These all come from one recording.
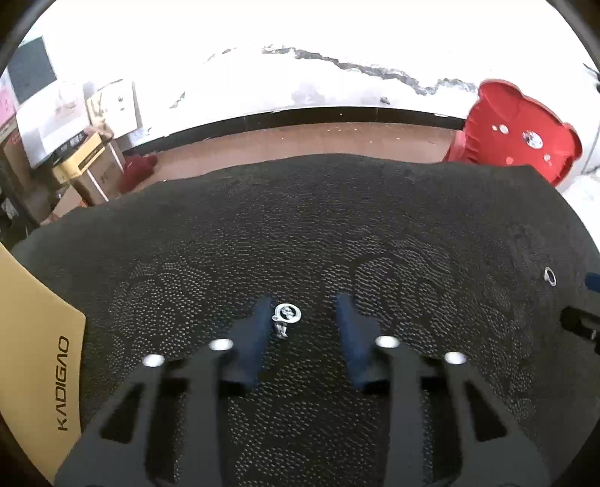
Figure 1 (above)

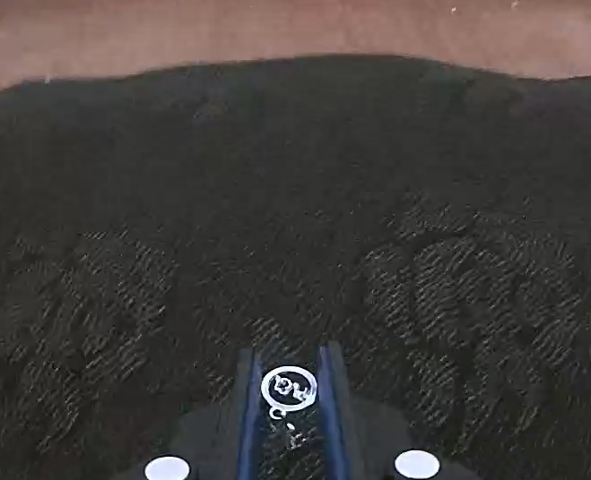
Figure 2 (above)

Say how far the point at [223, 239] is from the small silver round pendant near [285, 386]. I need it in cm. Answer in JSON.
{"result_cm": 10.5}
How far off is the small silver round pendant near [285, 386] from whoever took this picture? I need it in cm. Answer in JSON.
{"result_cm": 12.1}
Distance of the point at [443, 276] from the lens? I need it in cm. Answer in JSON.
{"result_cm": 20.8}
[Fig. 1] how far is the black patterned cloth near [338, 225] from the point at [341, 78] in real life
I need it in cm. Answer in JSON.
{"result_cm": 127.0}
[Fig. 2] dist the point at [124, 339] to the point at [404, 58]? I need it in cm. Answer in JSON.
{"result_cm": 21.6}
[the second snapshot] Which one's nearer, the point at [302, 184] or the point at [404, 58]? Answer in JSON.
{"result": "point at [302, 184]"}
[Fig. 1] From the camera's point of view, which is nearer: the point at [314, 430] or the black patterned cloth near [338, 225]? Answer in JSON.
{"result": "point at [314, 430]"}
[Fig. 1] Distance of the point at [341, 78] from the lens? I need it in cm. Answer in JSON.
{"result_cm": 103.2}
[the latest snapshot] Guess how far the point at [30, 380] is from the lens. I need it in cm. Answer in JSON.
{"result_cm": 17.9}
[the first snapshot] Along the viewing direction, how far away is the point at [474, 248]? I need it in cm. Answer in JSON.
{"result_cm": 14.2}
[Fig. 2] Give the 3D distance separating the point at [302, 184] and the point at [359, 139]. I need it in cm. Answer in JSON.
{"result_cm": 3.9}
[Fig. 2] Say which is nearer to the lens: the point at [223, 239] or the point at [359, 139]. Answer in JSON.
{"result": "point at [223, 239]"}
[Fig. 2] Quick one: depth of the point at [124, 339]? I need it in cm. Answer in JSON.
{"result_cm": 19.0}
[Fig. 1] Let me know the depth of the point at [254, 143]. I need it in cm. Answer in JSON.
{"result_cm": 114.4}
